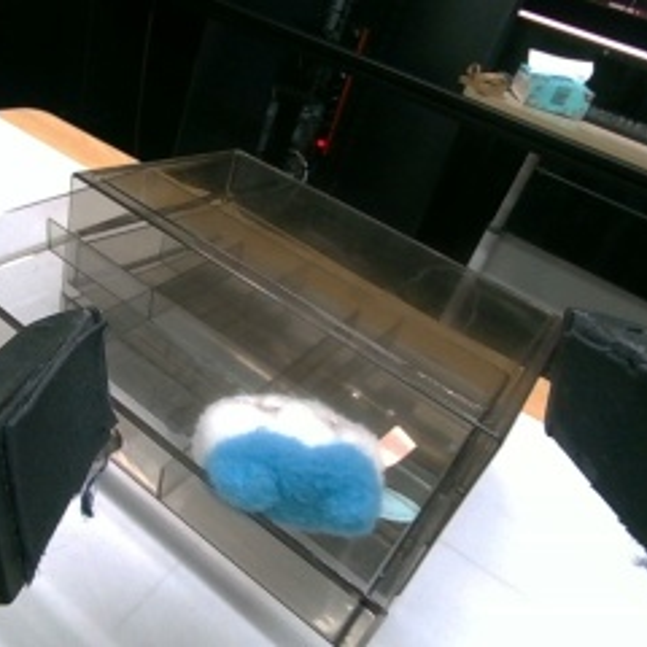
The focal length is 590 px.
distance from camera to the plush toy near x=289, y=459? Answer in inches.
6.7 in
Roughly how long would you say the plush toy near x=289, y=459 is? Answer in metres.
0.060 m
